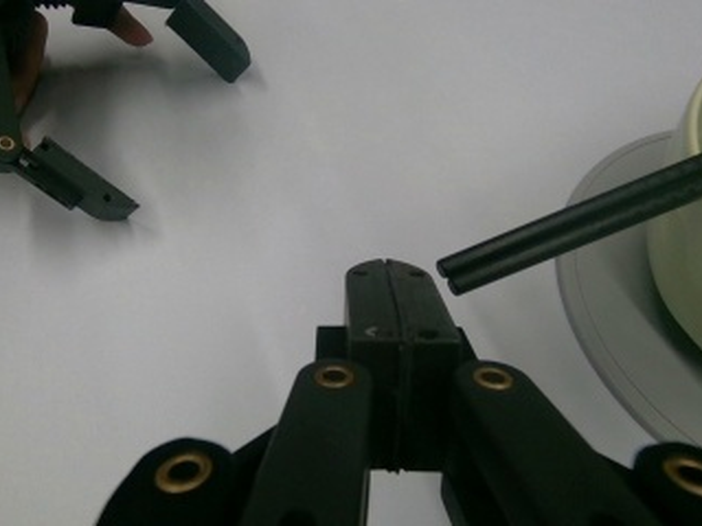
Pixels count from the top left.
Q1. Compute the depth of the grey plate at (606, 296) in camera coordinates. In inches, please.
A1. The z-distance from the camera to the grey plate at (606, 296) is 6.9in.

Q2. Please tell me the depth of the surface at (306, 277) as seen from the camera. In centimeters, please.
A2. Measured from the camera, the surface at (306, 277) is 18.7cm away.

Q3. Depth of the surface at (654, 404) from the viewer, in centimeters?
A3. The surface at (654, 404) is at a depth of 15.6cm.

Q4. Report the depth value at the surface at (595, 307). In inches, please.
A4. The surface at (595, 307) sits 6.8in from the camera.

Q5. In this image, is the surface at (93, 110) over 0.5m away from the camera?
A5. nope

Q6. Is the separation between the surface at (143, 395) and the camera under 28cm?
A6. yep

